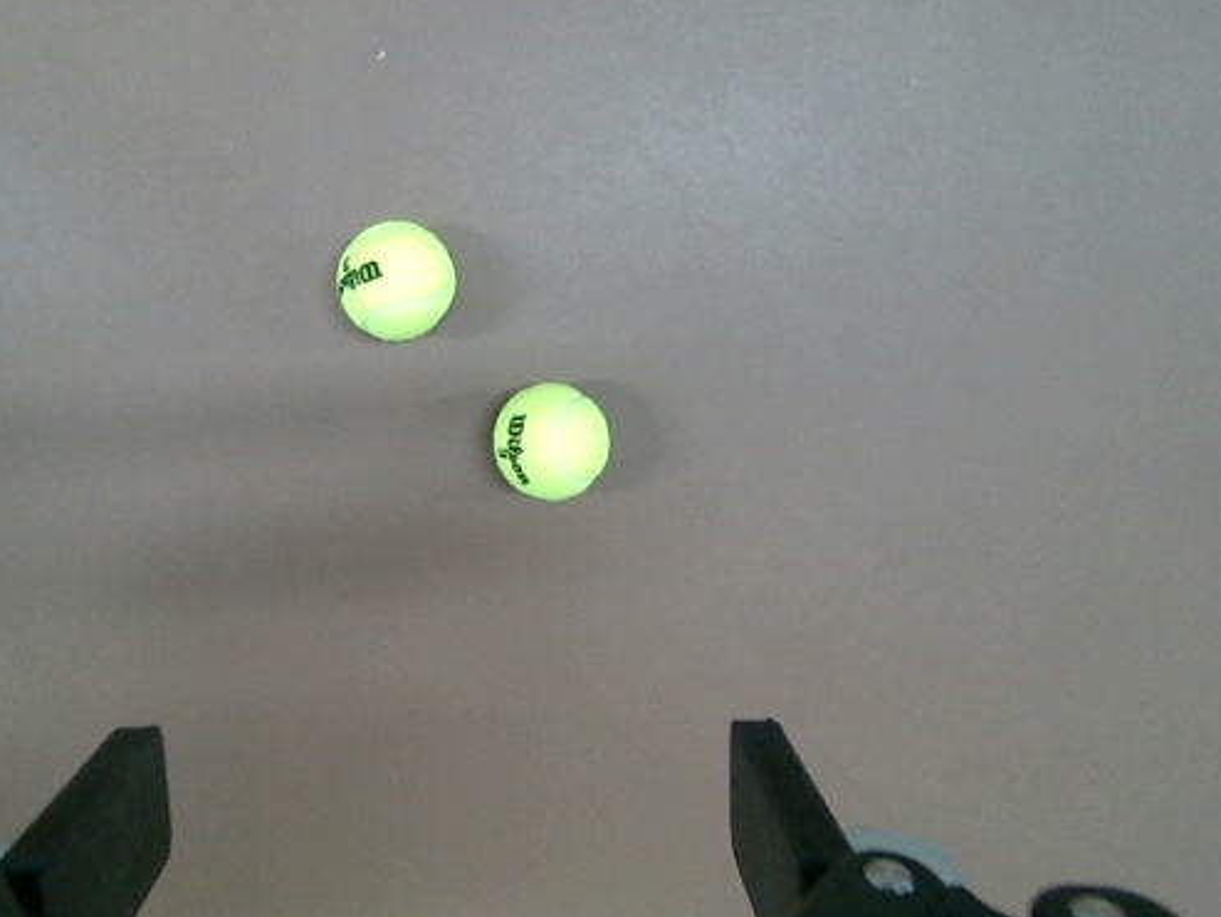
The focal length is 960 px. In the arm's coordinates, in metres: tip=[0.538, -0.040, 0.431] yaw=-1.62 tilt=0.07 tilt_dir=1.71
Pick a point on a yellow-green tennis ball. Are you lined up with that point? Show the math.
Yellow-green tennis ball: pixel (552, 438)
Where the gripper would land: (531, 410)
Offset right in the picture ≈ 0.012 m
Offset up in the picture ≈ -0.014 m
Picture right, in the arm's axes = (cos(yaw), sin(yaw)) = (cos(-1.62), sin(-1.62)) = (-0.049, -0.999)
Picture up, in the arm's axes = (-sin(yaw), cos(yaw)) = (0.999, -0.049)
Move = offset right * picture right + offset up * picture up = 0.012 * (-0.049, -0.999) + (-0.014) * (0.999, -0.049) = (-0.015, -0.011) m
Goal = tip + move = (0.538, -0.040) + (-0.015, -0.011) = (0.523, -0.051) m
Distance to move = sqrt((-0.015)^2 + (-0.011)^2) = 0.019 m
Lined up (within 0.02 m)? 0.019 < 0.02, so yes
